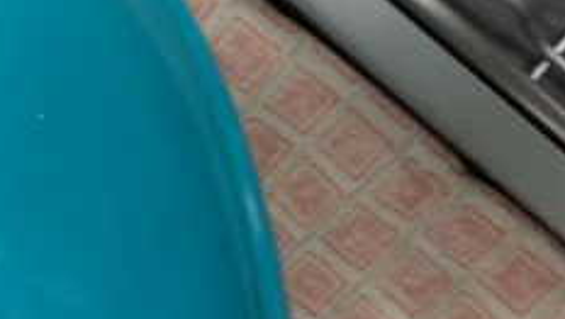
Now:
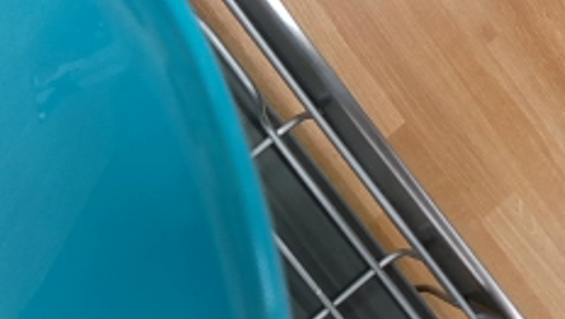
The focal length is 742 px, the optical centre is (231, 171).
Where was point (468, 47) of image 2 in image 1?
out of view
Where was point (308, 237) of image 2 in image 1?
out of view
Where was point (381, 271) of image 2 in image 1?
out of view
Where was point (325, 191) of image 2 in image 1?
out of view
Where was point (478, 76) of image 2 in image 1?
out of view
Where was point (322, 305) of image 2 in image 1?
out of view
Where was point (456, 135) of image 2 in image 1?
out of view
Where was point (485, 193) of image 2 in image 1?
out of view
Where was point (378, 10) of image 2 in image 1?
out of view
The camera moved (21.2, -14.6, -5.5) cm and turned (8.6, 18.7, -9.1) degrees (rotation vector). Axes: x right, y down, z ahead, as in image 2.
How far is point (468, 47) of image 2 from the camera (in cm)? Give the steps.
Same point in image 1: out of view, so can't triangulate
Depth by eye ≈ 42.3 cm
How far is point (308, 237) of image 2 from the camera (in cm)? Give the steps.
Same point in image 1: out of view, so can't triangulate
Depth by eye ≈ 38.1 cm
